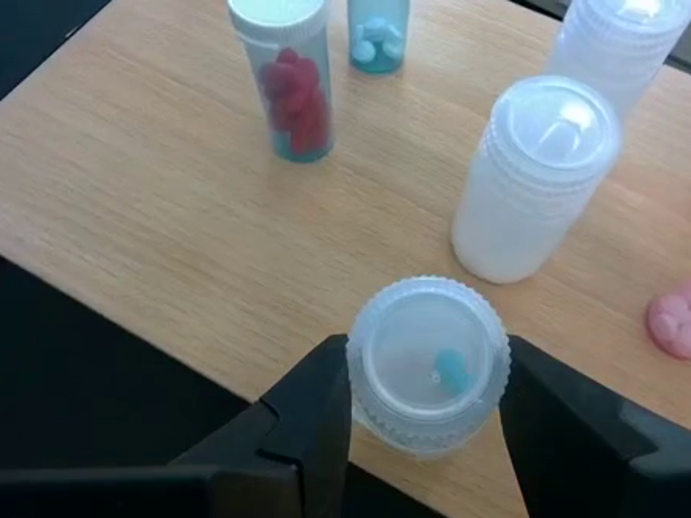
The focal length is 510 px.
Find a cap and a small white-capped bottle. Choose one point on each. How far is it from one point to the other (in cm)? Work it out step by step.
Cap: at (427, 349), depth ≈ 10.9 cm
Small white-capped bottle: at (551, 140), depth ≈ 11.8 cm
Gap across the image ≈ 5.6 cm
Depth gap = 11.8 - 10.9 = 0.9 cm
Distance = √(gap across the image² + depth gap²) = √(5.6² + 0.9²) = 5.7 cm
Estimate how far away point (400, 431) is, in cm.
10.4
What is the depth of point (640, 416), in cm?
6.9
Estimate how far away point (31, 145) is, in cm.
18.5
